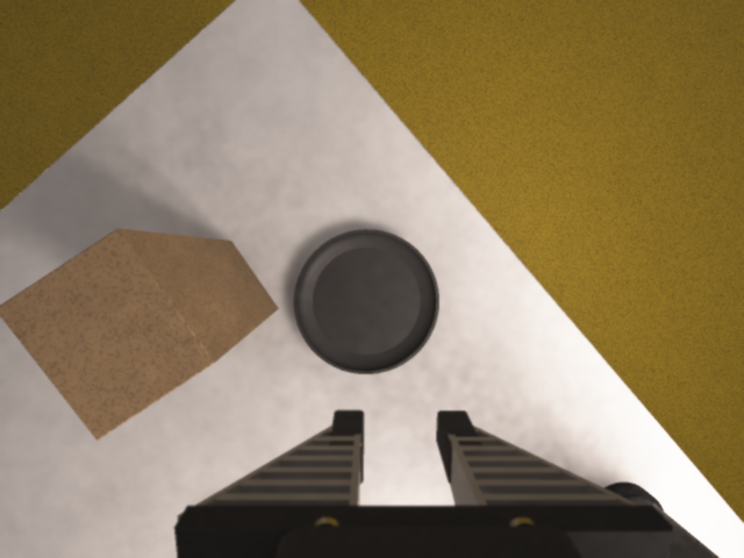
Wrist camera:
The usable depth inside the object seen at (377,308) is 0.011 m.
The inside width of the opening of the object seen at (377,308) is 0.154 m.
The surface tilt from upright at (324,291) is 90 degrees.
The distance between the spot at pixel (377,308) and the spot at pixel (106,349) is 0.272 m.
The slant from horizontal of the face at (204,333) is 90 degrees.
